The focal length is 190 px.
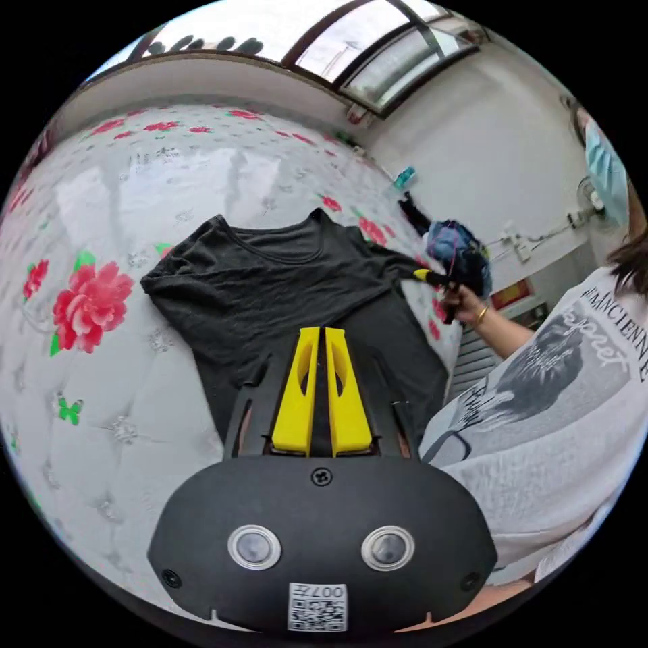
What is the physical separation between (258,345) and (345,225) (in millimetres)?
387

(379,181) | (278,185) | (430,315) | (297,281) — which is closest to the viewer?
(297,281)

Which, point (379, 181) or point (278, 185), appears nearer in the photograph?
point (278, 185)

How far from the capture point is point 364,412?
0.235ft

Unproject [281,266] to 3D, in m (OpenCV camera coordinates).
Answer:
(-0.070, -0.093, 0.267)

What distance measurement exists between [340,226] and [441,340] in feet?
1.484

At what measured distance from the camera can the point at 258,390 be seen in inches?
2.99

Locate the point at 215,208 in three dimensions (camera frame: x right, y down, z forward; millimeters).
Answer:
(-187, -199, 242)

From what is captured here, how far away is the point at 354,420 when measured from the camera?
0.226 ft

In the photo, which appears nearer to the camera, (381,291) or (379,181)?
(381,291)

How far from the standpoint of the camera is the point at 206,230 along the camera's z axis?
0.682 feet

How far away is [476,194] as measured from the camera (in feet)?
3.052

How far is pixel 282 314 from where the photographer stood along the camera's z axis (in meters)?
0.240

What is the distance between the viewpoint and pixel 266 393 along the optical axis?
0.075m

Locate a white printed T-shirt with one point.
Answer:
(561, 419)

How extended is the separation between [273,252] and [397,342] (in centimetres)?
28.2

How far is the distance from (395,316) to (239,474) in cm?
39.2

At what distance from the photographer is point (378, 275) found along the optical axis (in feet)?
1.322

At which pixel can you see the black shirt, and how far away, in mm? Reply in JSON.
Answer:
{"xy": [283, 290], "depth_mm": 255}
